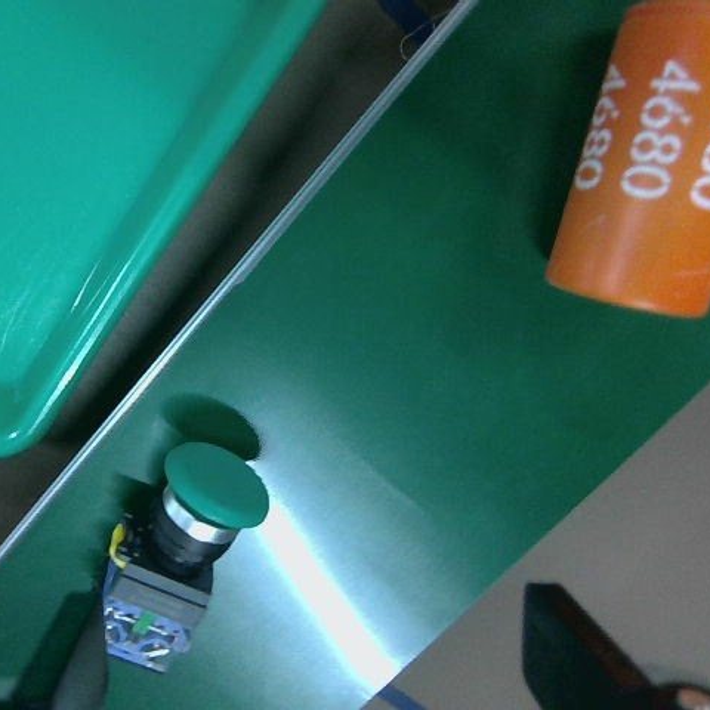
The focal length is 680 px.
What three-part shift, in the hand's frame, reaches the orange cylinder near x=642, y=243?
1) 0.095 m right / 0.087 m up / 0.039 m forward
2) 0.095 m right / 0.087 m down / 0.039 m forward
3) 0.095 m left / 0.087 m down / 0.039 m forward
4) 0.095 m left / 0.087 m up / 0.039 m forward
1)
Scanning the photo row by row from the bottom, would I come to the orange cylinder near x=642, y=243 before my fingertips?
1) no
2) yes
1)
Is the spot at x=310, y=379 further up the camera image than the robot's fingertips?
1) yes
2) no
1)
